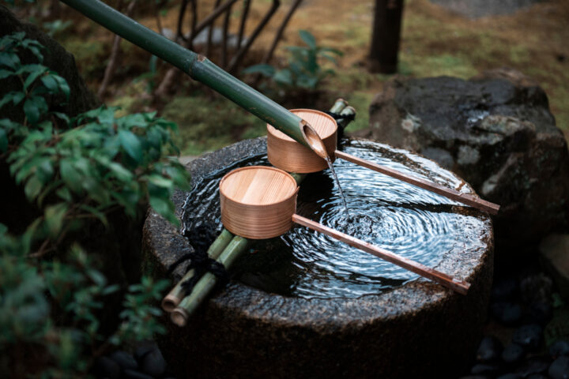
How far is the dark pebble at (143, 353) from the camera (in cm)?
302.5
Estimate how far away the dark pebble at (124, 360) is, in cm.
293.9
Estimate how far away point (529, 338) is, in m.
3.34
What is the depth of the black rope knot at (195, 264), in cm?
187.9
